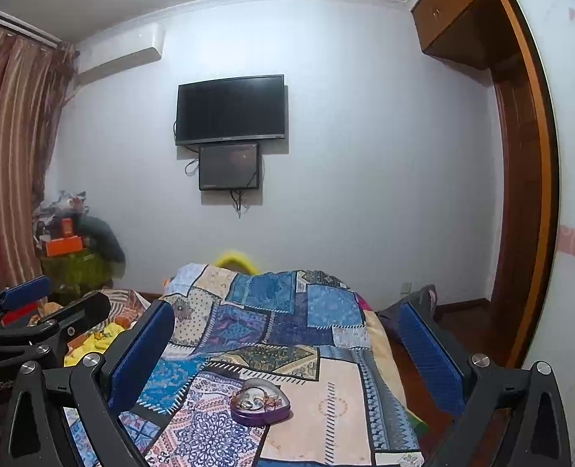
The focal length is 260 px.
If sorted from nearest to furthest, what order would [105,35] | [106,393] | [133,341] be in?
[106,393] < [133,341] < [105,35]

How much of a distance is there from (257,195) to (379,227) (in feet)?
2.732

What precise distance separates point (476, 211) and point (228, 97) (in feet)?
6.462

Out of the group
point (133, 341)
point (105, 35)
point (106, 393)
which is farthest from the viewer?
point (105, 35)

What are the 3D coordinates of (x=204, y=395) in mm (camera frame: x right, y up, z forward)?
(-153, -306, 412)

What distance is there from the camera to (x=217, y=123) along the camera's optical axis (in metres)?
1.541

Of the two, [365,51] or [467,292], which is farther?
[467,292]

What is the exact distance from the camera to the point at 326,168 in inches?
64.59

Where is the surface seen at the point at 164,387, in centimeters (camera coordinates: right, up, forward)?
(-24.5, -31.1, 42.3)

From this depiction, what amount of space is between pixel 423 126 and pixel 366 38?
77.0cm

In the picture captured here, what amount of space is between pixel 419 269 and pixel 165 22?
2784 mm

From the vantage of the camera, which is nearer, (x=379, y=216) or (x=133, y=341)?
(x=133, y=341)

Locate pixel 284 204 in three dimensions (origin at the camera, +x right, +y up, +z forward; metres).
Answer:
(-0.019, 0.183, 1.684)

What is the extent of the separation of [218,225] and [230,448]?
152.1cm

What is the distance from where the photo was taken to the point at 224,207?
66.76 inches

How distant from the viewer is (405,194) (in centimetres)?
165.3

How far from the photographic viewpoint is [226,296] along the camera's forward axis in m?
0.958

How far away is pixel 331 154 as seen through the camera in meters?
1.626

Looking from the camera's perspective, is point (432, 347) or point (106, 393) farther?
point (432, 347)

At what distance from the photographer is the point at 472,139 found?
1.564 metres

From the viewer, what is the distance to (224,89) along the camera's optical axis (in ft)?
4.932

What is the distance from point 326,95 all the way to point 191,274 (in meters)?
1.367

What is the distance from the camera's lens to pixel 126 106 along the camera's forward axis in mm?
1587
